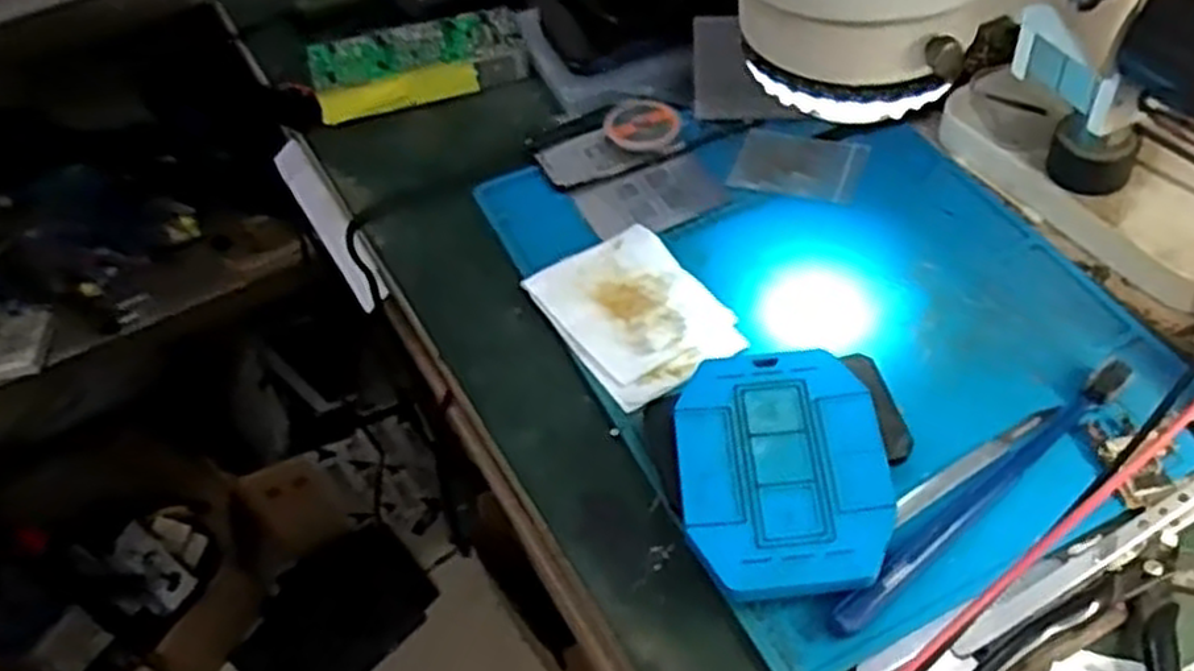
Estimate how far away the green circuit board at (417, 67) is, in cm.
61.0
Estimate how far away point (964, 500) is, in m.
0.398
